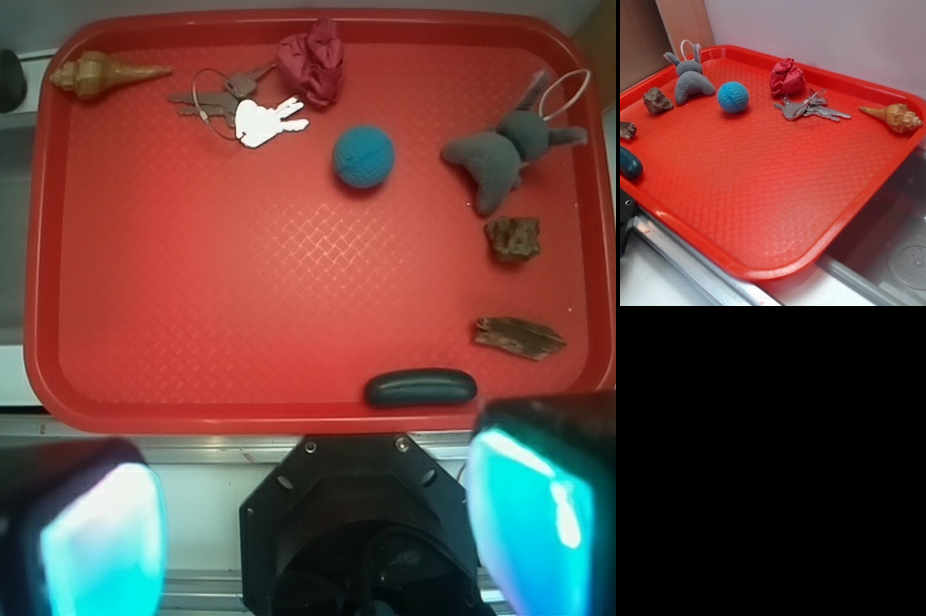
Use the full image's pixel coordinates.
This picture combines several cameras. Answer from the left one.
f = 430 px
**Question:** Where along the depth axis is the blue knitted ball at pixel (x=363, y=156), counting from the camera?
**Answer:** 26.3 cm.

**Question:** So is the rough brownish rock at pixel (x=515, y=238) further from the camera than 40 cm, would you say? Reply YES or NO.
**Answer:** NO.

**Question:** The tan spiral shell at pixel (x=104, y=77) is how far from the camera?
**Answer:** 29.8 cm.

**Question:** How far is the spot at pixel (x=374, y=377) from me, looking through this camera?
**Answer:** 27.9 cm.

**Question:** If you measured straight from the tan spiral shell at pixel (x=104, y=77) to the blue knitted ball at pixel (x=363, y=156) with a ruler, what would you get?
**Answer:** 19.8 cm.

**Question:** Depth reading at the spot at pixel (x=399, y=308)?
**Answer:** 29.2 cm.

